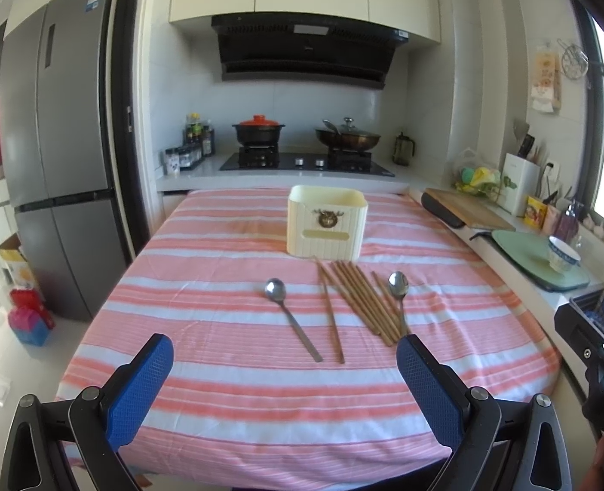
<question>Is the spot at x=412, y=207 more distant from the camera than 200 cm? Answer in JSON.</question>
<answer>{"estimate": false}</answer>
<question>Could you estimate how far the spot at x=214, y=205 is from the camera? (in centimetres) Round it. Answer in JSON.</question>
<answer>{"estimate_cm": 81}</answer>
<question>I need the actual distance from the spot at x=412, y=207 to the spot at x=257, y=404, not the on-screen one. (in centimetres) Round it. Answer in JSON.</question>
<answer>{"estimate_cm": 88}</answer>
<question>Could you estimate how much farther the spot at x=390, y=98 is from the camera than the spot at x=257, y=404? (in centimetres) Round it. Answer in JSON.</question>
<answer>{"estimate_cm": 108}</answer>
<question>What is the direct line distance between the spot at x=390, y=98 and the spot at x=329, y=447? (in centimetres) Round it. Answer in JSON.</question>
<answer>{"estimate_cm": 165}</answer>
<question>Is the spot at x=160, y=317 less than 81 cm out from the lens? Answer in JSON.</question>
<answer>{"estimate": true}</answer>
